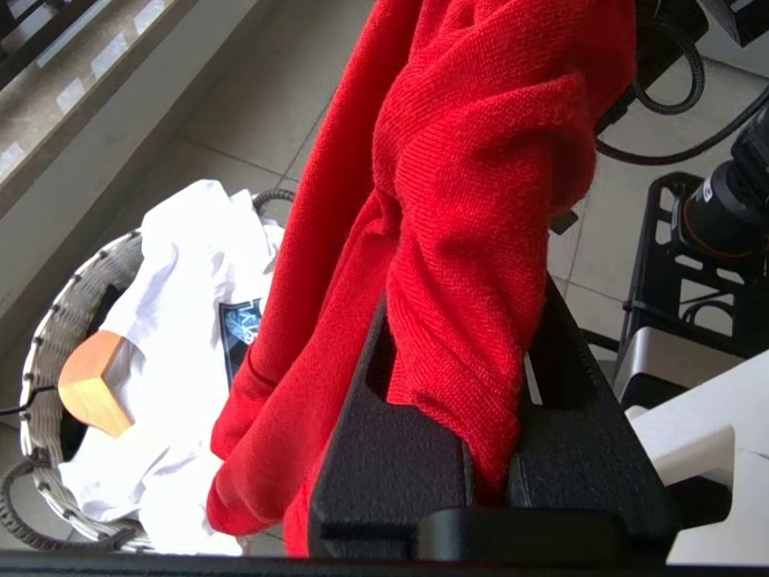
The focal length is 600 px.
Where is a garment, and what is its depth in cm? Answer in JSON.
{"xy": [184, 315], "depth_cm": 67.3}
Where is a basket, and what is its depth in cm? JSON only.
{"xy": [110, 266], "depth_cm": 71.8}
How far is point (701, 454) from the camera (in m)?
0.429
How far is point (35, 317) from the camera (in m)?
0.995
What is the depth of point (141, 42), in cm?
98.5
